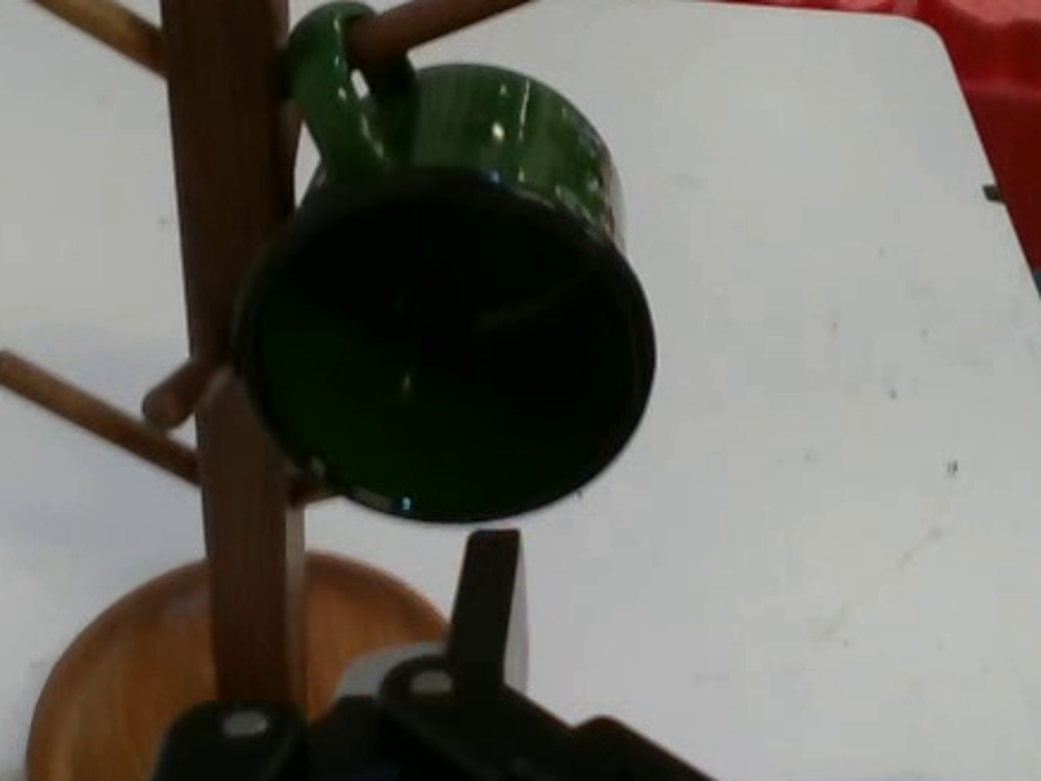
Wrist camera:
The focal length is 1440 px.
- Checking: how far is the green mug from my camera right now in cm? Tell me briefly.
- 38.1 cm from the camera.
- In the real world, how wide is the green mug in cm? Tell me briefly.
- The green mug: about 7.8 cm.
